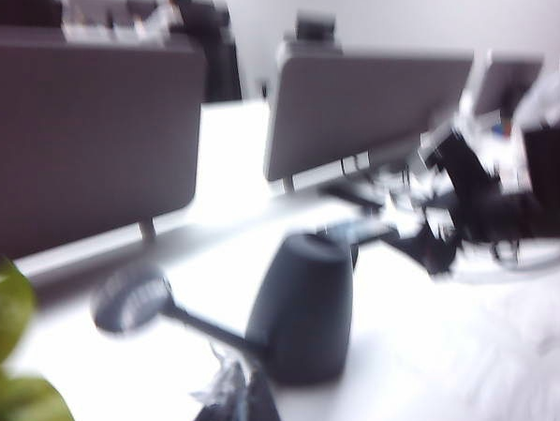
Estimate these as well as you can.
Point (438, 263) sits 0.428 m from the camera.
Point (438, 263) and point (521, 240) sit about 0.077 m from each other.
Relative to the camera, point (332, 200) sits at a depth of 1.075 m.
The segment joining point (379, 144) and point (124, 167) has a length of 0.779 m.
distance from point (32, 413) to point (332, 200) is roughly 0.912 m
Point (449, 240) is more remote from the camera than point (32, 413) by 0.226 m.
